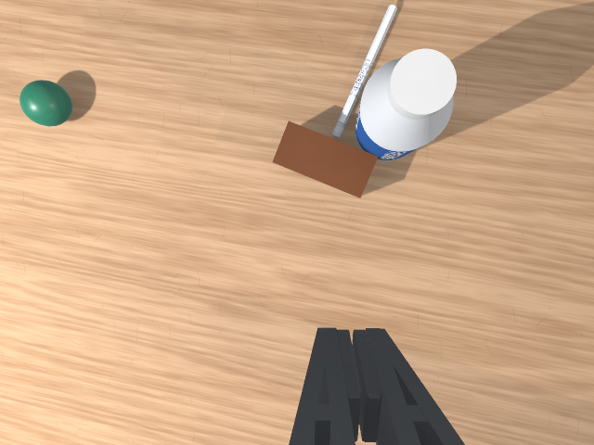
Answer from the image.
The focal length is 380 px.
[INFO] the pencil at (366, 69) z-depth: 32 cm.
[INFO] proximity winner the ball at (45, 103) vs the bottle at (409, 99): The bottle.
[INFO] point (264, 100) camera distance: 34 cm.
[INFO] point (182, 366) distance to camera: 37 cm.
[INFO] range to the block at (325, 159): 30 cm.
